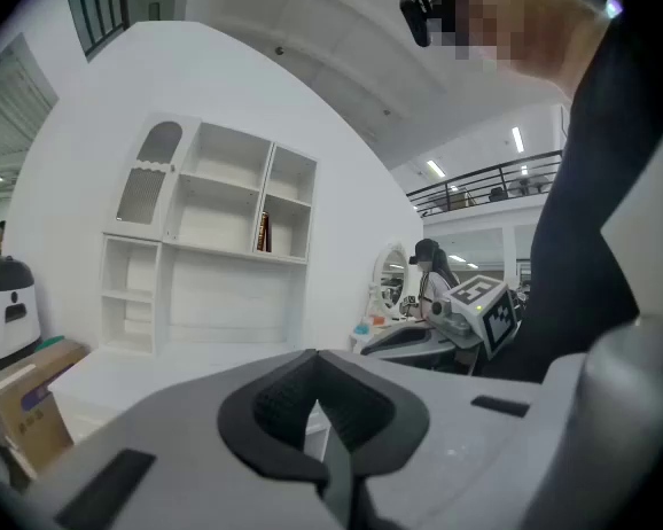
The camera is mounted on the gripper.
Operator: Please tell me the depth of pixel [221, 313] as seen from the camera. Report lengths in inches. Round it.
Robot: 34 in
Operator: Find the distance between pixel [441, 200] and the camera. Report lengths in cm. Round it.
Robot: 383 cm
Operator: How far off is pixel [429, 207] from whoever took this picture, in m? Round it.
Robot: 4.17 m
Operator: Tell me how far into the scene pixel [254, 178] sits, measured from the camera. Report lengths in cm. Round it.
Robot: 99 cm
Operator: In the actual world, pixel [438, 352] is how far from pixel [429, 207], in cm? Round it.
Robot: 499 cm
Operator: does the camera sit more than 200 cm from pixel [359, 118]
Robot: Yes
